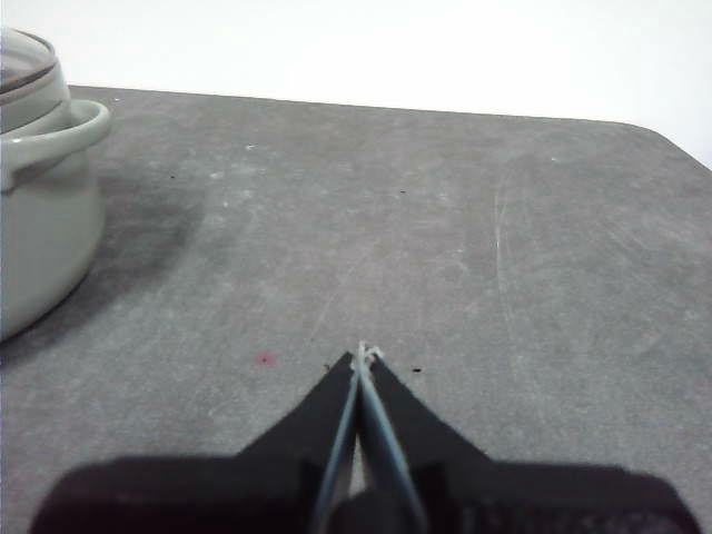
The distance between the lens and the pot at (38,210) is 10.3 in.
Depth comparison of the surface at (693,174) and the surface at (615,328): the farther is the surface at (693,174).
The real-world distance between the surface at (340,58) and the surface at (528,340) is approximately 20.1 in.
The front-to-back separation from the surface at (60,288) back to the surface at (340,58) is 15.5 in.
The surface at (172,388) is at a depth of 10.7 in.
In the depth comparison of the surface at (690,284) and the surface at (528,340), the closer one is the surface at (528,340).
